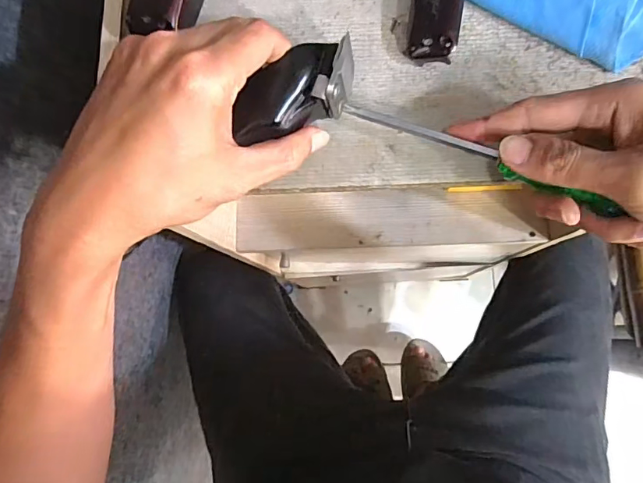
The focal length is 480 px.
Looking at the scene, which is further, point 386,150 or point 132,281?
point 132,281

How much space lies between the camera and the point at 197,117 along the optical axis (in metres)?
0.226

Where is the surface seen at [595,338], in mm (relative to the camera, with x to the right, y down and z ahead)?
(353, 123, 596)

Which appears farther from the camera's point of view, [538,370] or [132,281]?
[132,281]

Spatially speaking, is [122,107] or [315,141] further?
[315,141]

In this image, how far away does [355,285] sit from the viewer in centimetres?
116.6

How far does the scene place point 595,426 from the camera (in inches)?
21.91

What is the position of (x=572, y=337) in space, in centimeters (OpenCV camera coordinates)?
(31.5, 11.9, 58.5)

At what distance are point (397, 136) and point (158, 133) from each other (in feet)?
0.495

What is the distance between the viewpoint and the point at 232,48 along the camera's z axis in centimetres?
23.1

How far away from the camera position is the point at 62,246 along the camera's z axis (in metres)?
0.232

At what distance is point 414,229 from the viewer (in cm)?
56.6

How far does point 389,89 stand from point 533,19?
102 mm

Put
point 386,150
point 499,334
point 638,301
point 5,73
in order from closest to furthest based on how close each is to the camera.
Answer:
point 386,150 → point 5,73 → point 499,334 → point 638,301

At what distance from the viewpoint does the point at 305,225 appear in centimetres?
58.5

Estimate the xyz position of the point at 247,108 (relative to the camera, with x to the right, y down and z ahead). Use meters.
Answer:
(-0.042, -0.078, 0.284)

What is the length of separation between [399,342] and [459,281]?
206mm

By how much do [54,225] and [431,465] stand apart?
1.139ft

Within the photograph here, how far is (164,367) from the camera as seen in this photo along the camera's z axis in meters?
0.725

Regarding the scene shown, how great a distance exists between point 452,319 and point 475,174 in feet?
2.970

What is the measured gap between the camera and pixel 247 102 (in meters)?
0.284

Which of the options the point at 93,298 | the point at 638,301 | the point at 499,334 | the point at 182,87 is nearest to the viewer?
the point at 182,87

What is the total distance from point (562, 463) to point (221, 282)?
1.543 ft
